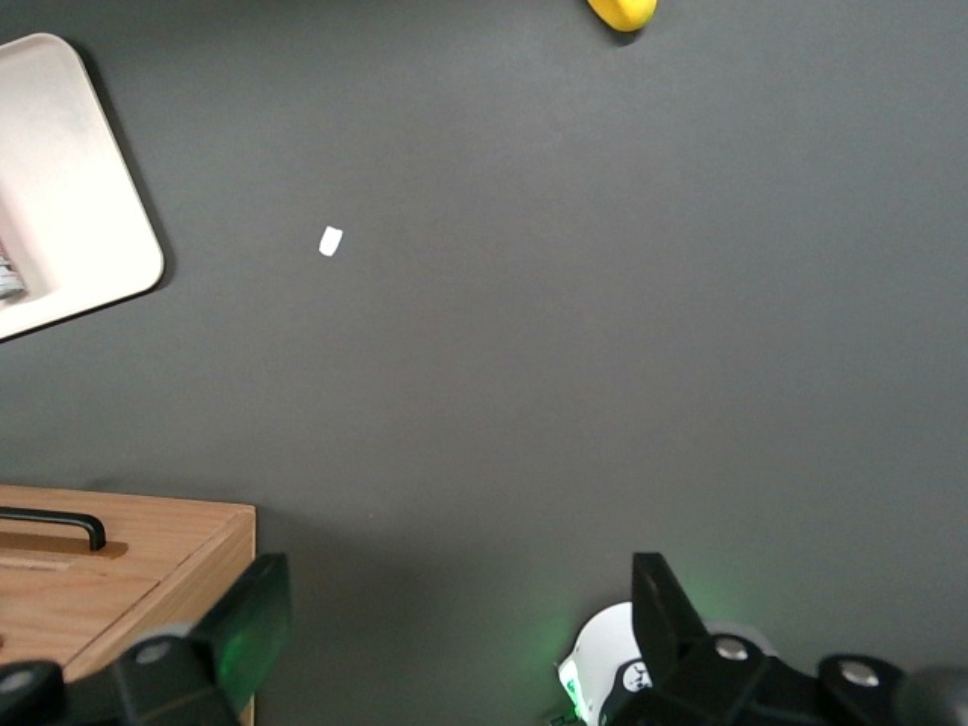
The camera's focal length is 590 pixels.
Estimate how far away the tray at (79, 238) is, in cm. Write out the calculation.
Physical span ≈ 25.8 cm
Edges: (81, 64), (81, 312)
Span in pixels = 312 − 64 = 248 px
Depth = focal length × physical span ÷ span in pixels = 590 × 25.8 ÷ 248 = 61.4 cm
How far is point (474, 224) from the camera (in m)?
0.626
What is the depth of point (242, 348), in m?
0.646
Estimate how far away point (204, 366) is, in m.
0.649
